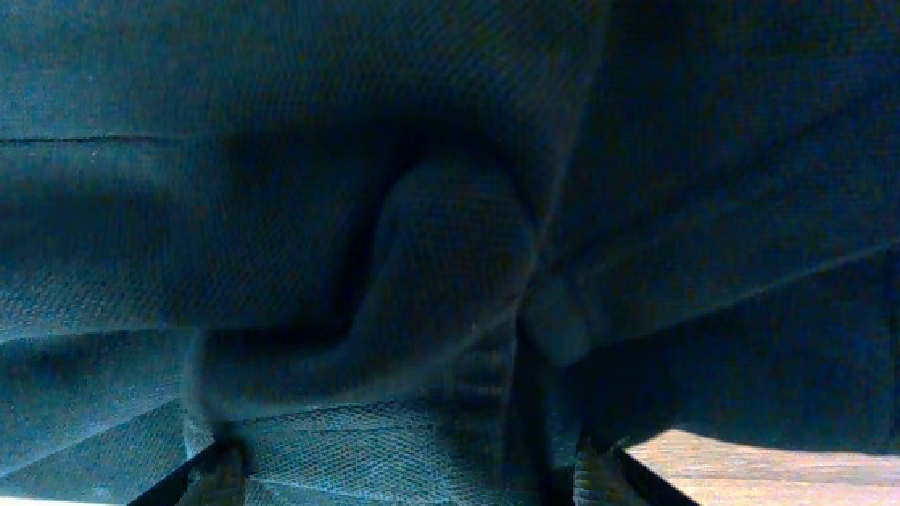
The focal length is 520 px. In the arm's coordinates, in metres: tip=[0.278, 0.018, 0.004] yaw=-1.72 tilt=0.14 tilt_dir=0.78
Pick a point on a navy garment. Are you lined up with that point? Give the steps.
Navy garment: pixel (380, 239)
Spot straight below the gripper: (404, 479)
Offset right in the image ≈ -0.004 m
Offset up in the image ≈ 0.046 m
Image right, in the arm's axes = (cos(yaw), sin(yaw)) = (cos(-1.72), sin(-1.72)) = (-0.149, -0.989)
Image up, in the arm's axes = (-sin(yaw), cos(yaw)) = (0.989, -0.149)
Move = offset right × image right + offset up × image up = -0.004 × (-0.149, -0.989) + 0.046 × (0.989, -0.149) = (0.046, -0.003) m
Goal = tip + move = (0.278, 0.018) + (0.046, -0.003) = (0.324, 0.015) m
Distance to move = √(0.046² + (-0.003)²) = 0.046 m
Lined up (within 0.02 m)? 0.046 ≥ 0.02, so no
